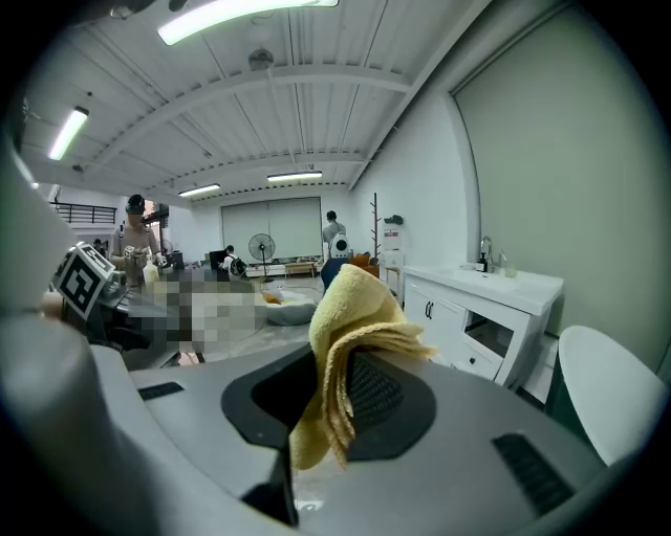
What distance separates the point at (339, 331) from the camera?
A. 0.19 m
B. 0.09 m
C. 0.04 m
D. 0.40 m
B.
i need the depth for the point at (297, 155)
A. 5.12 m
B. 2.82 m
B.
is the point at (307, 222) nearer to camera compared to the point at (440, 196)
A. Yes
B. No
B.
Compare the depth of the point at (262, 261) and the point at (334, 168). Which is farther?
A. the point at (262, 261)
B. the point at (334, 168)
A.
